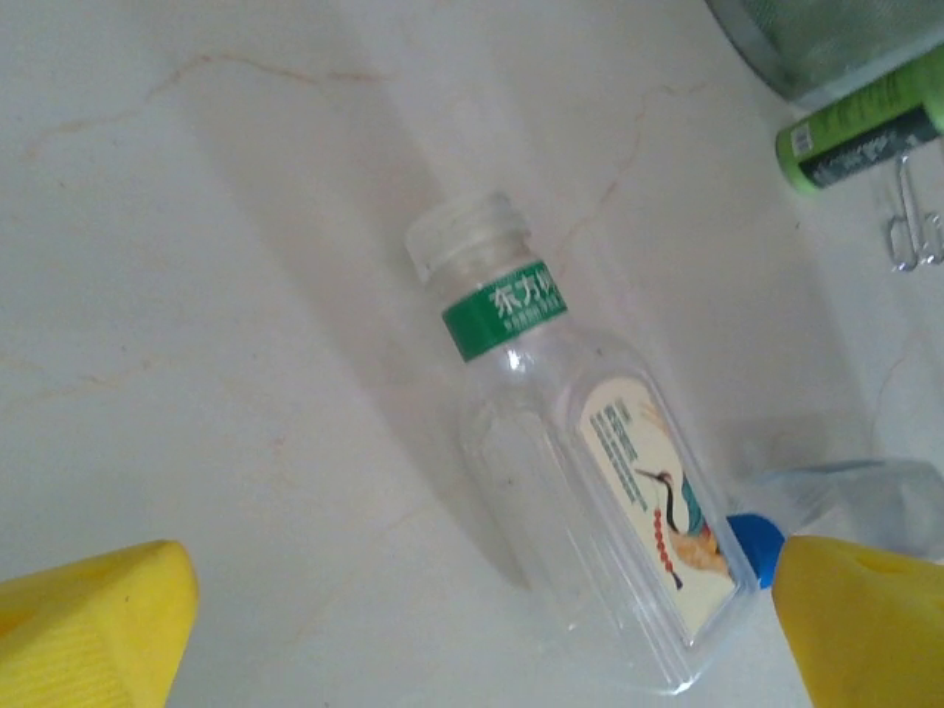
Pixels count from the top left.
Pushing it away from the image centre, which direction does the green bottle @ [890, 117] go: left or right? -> Right.
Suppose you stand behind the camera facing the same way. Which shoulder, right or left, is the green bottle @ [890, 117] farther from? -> Left.
